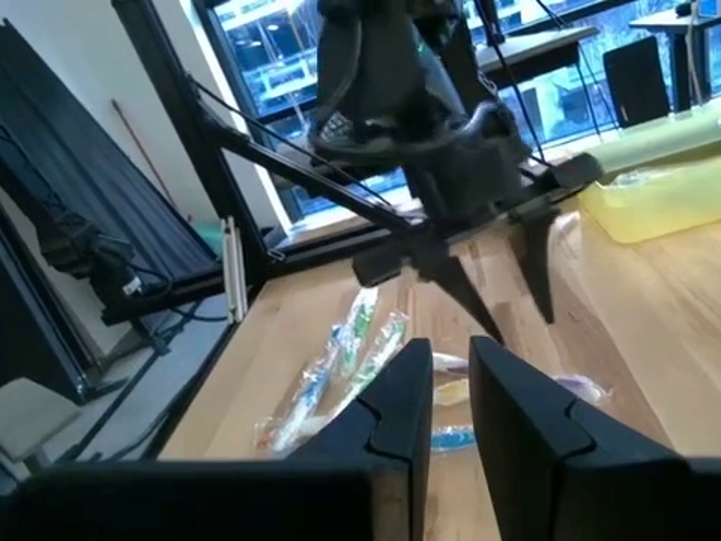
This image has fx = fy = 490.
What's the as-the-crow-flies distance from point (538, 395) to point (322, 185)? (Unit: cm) roughly 61.1 cm
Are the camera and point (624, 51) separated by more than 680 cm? no
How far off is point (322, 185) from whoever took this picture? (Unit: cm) roughly 66.3 cm
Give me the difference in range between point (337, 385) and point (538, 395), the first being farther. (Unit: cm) roughly 35.9 cm
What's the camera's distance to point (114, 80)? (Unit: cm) roughly 306.9 cm
